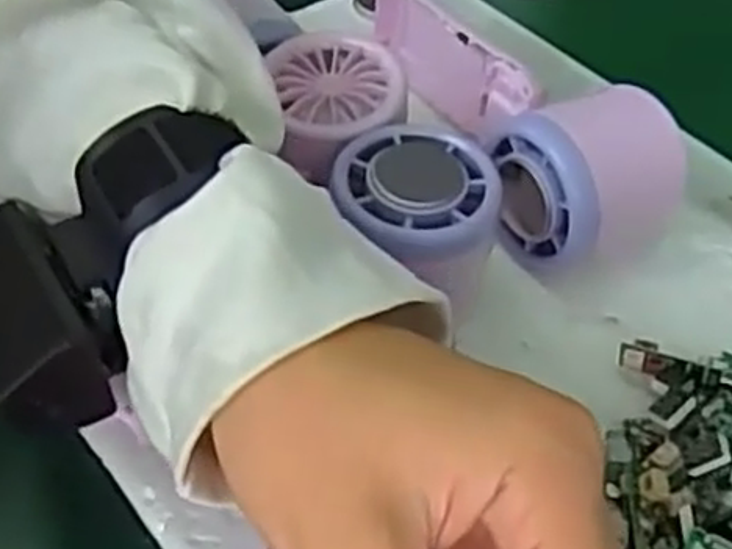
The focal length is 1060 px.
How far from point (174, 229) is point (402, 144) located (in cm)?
12.1

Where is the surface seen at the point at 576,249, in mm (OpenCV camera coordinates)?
(74, -9, 376)

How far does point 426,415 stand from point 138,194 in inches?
3.76

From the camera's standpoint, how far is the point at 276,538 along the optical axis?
0.232 m

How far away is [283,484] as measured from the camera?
23.2cm

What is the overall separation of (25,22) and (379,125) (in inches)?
4.73

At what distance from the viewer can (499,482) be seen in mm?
221

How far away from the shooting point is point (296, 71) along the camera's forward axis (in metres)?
0.372

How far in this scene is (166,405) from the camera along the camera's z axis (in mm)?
256

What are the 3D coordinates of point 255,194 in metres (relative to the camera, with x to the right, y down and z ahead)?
(-0.027, -0.019, 0.253)

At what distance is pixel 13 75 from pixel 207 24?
57 millimetres

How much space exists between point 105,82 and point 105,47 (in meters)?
0.011

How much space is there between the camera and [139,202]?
265 mm

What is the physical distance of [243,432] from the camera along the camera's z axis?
23.9 centimetres

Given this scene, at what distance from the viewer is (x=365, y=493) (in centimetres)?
22.1

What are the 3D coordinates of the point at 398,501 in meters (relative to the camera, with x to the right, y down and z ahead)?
(0.006, 0.047, 0.220)

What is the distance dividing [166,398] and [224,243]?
0.135 ft

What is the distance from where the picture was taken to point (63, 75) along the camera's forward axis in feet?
0.966
